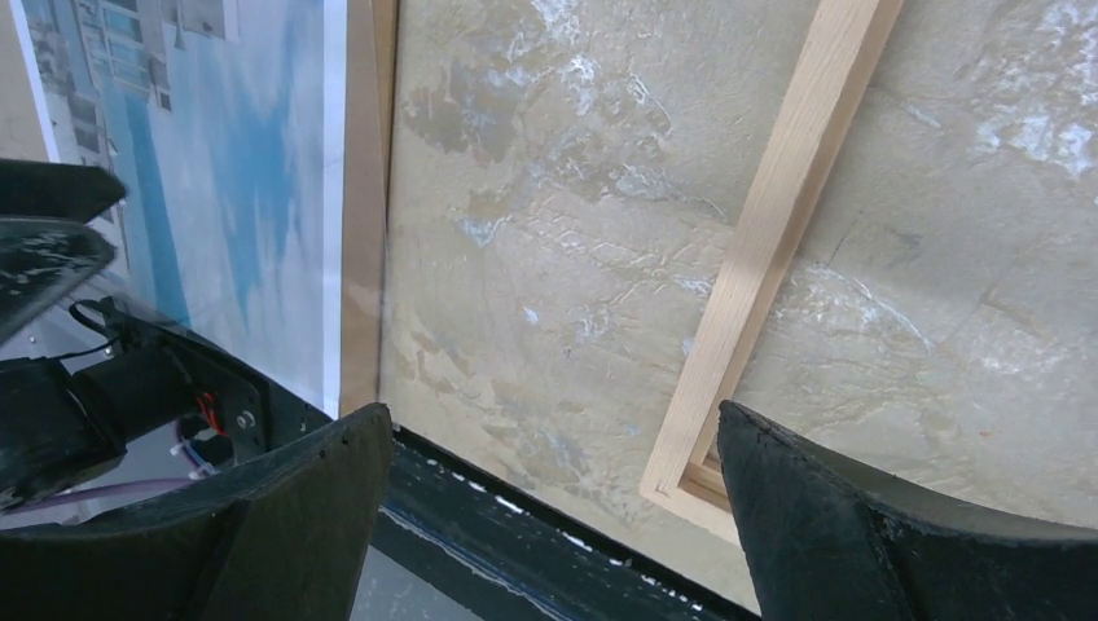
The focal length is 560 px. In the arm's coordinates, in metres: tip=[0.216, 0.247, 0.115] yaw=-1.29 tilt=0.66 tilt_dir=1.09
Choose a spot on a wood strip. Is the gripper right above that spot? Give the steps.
Wood strip: pixel (852, 25)
Where the gripper would land: (674, 304)
Error right in the picture: about 0.051 m
Error up in the picture: about 0.098 m
Picture right, in the arm's axes = (cos(yaw), sin(yaw)) = (cos(-1.29), sin(-1.29)) = (0.277, -0.961)
Picture up, in the arm's axes = (-sin(yaw), cos(yaw)) = (0.961, 0.277)
Move = error right * picture right + error up * picture up = 0.051 * (0.277, -0.961) + 0.098 * (0.961, 0.277) = (0.108, -0.022) m
New position = tip + move = (0.216, 0.247) + (0.108, -0.022) = (0.324, 0.225) m
Length of the move = sqrt(0.108^2 + (-0.022)^2) = 0.110 m
Lined up (within 0.02 m)? 0.110 >= 0.02, so no
